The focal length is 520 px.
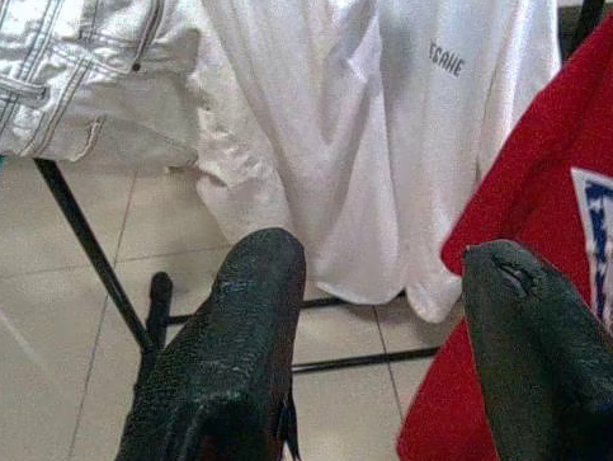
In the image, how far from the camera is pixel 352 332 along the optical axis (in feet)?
3.31

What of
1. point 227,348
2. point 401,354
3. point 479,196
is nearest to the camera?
point 227,348

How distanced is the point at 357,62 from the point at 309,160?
145mm

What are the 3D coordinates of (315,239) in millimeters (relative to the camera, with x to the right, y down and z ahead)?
(13, 12, 736)

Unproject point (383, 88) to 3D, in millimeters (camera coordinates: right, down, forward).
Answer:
(91, -166, 594)

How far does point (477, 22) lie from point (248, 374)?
0.53m

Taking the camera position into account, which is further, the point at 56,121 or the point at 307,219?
the point at 307,219

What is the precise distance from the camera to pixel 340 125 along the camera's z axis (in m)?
0.55

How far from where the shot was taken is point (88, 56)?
44.9cm

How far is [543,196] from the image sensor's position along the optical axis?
377 mm

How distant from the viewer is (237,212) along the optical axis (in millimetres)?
623

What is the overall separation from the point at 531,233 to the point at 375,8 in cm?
23.9

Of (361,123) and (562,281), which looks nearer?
(562,281)

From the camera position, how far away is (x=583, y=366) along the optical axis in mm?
61

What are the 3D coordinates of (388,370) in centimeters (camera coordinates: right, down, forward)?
(15.2, 25.6, 94.1)

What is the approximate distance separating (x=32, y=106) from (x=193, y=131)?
0.15 m

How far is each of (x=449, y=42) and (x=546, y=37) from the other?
9.6cm

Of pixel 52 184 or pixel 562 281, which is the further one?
pixel 52 184

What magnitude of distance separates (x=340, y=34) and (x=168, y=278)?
2.586 feet

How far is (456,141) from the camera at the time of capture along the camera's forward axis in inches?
23.37

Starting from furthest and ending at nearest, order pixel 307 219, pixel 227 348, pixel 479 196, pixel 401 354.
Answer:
1. pixel 401 354
2. pixel 307 219
3. pixel 479 196
4. pixel 227 348

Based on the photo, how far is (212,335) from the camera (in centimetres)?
6.8

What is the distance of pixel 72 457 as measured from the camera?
2.913 feet
